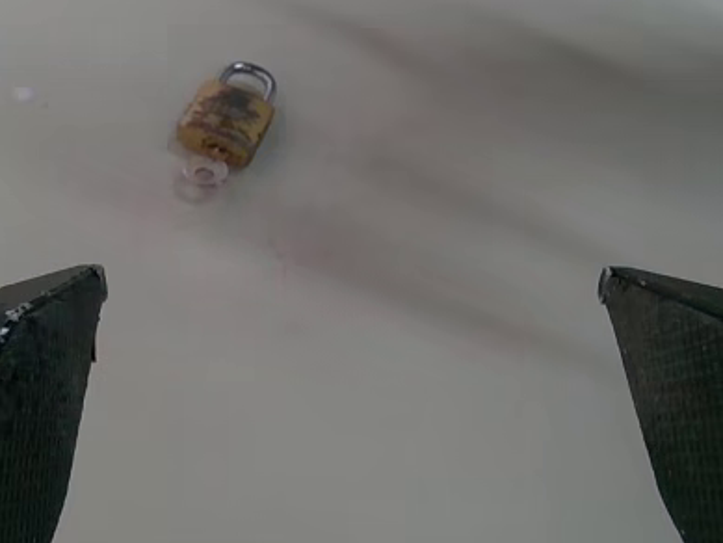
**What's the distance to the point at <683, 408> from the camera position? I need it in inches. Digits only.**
3.4

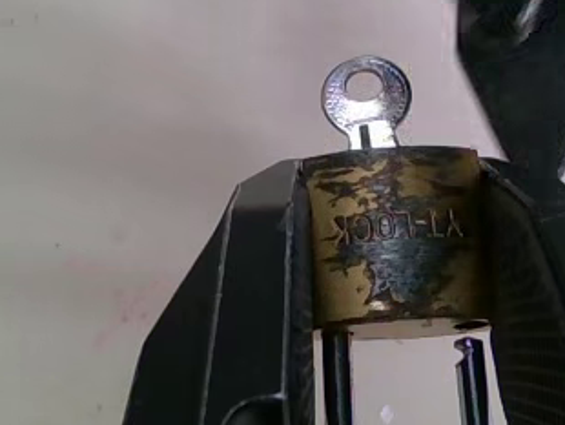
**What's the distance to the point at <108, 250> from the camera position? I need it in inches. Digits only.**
7.4

